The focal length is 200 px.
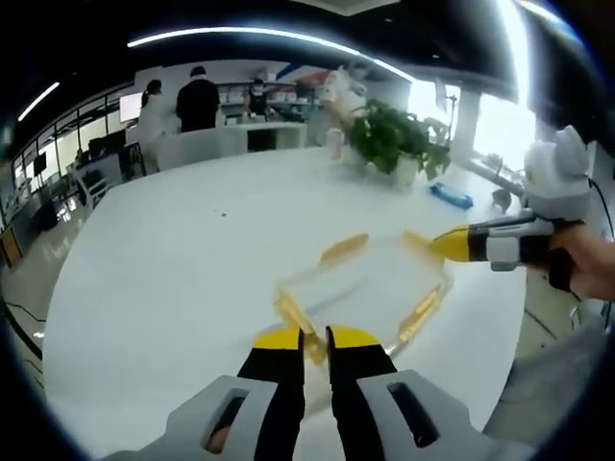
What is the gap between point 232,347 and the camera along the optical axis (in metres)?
0.188

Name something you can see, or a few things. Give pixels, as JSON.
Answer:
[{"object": "clear plastic food container", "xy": [370, 283]}]

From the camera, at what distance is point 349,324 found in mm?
228

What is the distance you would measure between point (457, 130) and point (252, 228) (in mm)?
4680

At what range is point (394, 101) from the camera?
4.119m

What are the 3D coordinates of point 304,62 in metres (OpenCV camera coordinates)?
(-0.202, -3.766, 3.393)

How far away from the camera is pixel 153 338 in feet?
0.554

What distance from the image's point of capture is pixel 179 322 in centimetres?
20.0

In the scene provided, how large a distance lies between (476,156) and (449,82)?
1797 mm

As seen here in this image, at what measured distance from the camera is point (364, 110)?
0.616m

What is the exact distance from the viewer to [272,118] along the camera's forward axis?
3.300 m

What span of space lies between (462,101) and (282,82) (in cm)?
392.2

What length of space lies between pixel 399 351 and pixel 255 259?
24.7cm

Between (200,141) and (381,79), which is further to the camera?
(381,79)

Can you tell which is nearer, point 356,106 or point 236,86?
point 356,106

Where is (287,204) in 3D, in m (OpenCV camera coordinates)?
(-0.061, -0.067, 0.486)

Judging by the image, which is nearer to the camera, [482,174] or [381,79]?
[482,174]

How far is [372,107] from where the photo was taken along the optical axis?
60.6 centimetres
